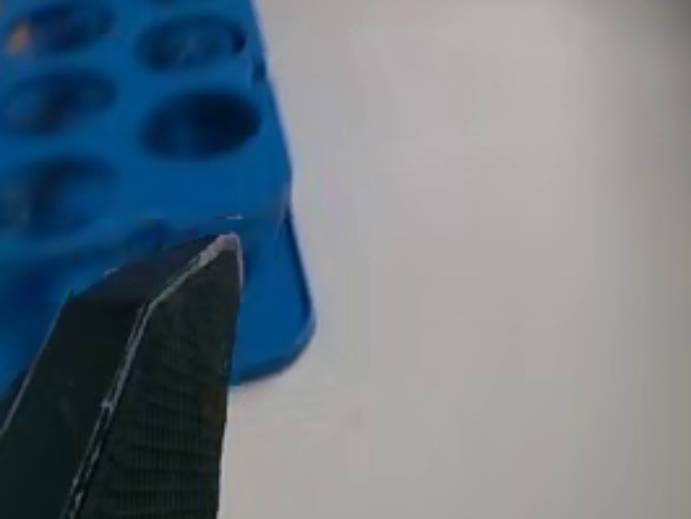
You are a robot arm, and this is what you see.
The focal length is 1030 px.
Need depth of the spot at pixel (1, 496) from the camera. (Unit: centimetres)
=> Approx. 6.7 centimetres.
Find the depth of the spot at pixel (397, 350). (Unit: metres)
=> Approx. 0.236 metres.
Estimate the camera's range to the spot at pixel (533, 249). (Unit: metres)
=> Approx. 0.258 metres.
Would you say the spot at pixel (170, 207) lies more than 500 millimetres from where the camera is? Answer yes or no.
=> No.
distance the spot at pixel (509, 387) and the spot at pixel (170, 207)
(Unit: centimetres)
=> Approx. 8.2 centimetres.
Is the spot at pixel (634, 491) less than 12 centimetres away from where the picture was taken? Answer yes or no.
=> No.
